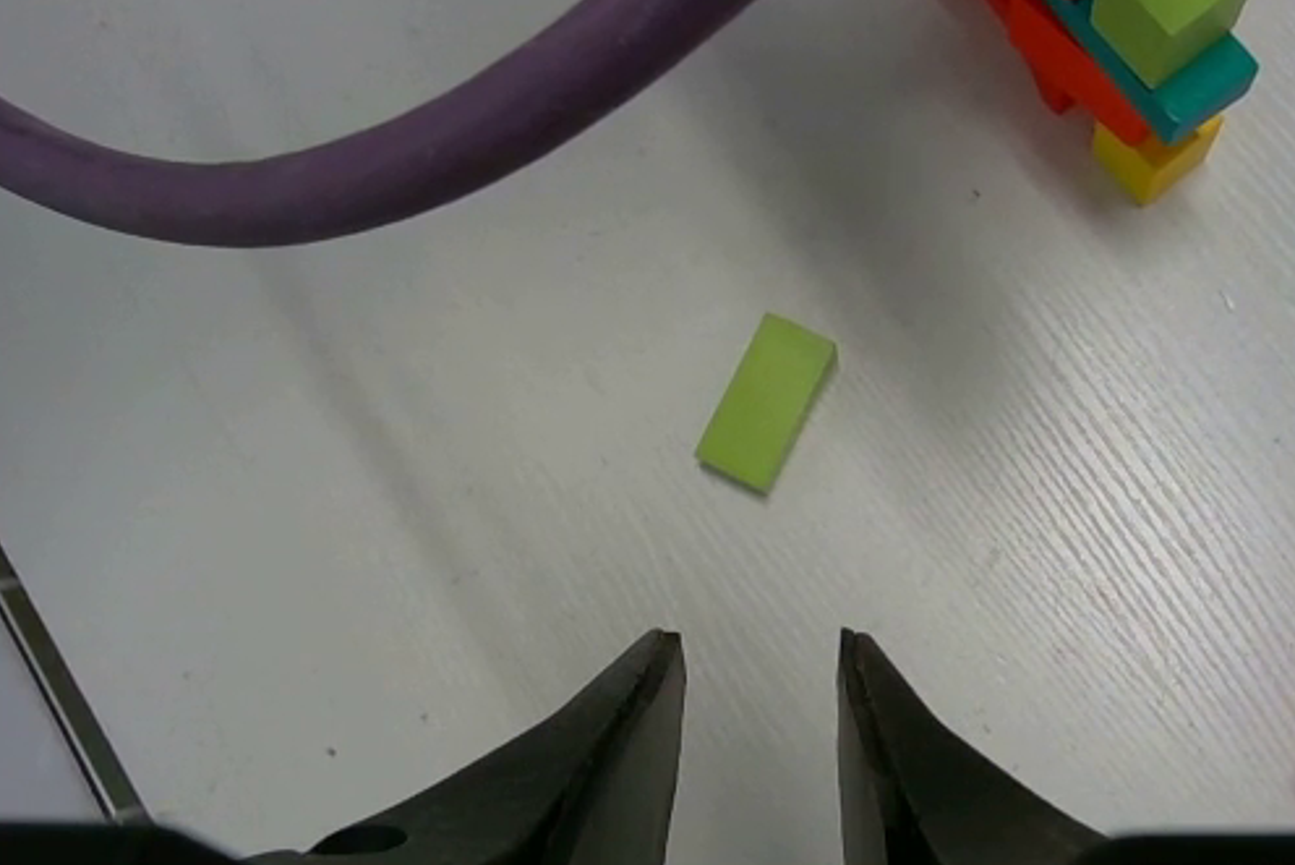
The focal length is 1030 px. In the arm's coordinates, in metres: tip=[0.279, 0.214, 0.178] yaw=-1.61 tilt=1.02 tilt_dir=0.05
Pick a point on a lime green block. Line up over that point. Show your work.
Lime green block: at (758, 422)
Where the gripper would land: (860, 667)
Gap right in the image: about -0.030 m
Gap up in the image: about 0.074 m
Image right, in the arm's axes = (cos(yaw), sin(yaw)) = (cos(-1.61), sin(-1.61)) = (-0.039, -0.999)
Image up, in the arm's axes = (-sin(yaw), cos(yaw)) = (0.999, -0.039)
Move = gap right * image right + gap up * image up = -0.030 * (-0.039, -0.999) + 0.074 * (0.999, -0.039) = (0.075, 0.027) m
New position = tip + move = (0.279, 0.214) + (0.075, 0.027) = (0.354, 0.241) m
Distance to move = sqrt(0.075^2 + 0.027^2) = 0.080 m
Lined up to begin with (within 0.02 m)? 0.080 >= 0.02, so no
